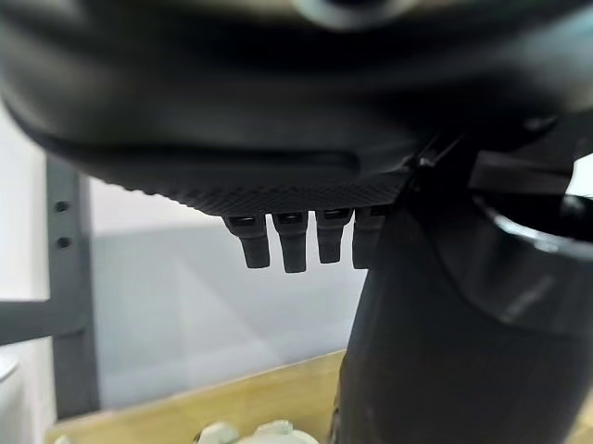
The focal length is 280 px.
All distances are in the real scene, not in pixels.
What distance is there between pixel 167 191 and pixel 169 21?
3.5cm

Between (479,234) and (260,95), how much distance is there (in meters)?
0.048

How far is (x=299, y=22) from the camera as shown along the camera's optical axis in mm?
43

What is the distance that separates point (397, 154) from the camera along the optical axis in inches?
2.40

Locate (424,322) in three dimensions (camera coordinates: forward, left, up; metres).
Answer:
(0.061, -0.025, -0.020)

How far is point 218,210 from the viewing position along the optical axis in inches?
3.29

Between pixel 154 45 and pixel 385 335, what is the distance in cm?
7.3

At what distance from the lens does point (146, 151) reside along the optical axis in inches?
2.26

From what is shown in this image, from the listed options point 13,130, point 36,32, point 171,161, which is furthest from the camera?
point 13,130

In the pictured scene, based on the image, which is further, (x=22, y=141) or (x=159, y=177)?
(x=22, y=141)

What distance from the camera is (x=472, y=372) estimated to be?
5.7cm

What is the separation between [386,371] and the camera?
0.070 m

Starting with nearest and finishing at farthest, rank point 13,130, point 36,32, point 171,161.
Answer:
point 36,32
point 171,161
point 13,130

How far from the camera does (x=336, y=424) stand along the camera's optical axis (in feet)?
0.307

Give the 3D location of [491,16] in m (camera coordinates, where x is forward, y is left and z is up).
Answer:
(0.043, -0.028, 0.033)

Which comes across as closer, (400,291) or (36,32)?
(36,32)

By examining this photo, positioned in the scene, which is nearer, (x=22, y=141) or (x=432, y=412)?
(x=432, y=412)

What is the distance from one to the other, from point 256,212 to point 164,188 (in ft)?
0.096

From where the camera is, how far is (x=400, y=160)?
6.3 cm

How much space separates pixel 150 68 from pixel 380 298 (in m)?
0.065

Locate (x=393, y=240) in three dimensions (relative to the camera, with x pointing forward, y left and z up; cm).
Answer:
(6.6, -2.0, -0.2)

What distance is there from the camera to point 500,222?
0.168ft

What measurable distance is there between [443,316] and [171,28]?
7.1cm
